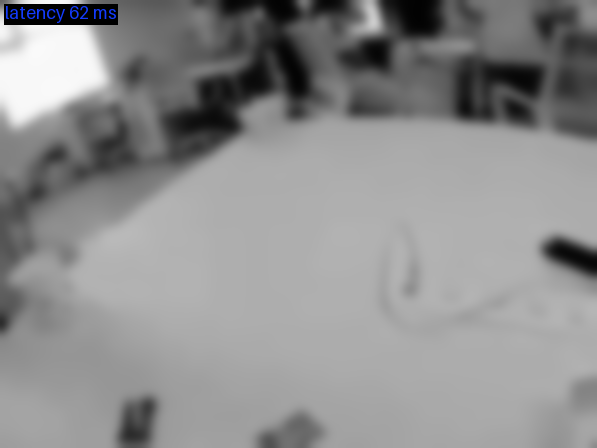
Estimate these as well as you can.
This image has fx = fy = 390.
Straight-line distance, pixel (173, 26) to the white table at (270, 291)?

641.4 cm

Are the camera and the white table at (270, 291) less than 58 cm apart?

yes

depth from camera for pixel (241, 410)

27.0 cm

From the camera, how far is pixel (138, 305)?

41.0 cm

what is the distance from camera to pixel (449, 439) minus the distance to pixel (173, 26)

-531.2 cm

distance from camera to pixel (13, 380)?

33.0 cm

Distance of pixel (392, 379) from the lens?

27.6 cm

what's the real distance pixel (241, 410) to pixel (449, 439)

15.7 cm

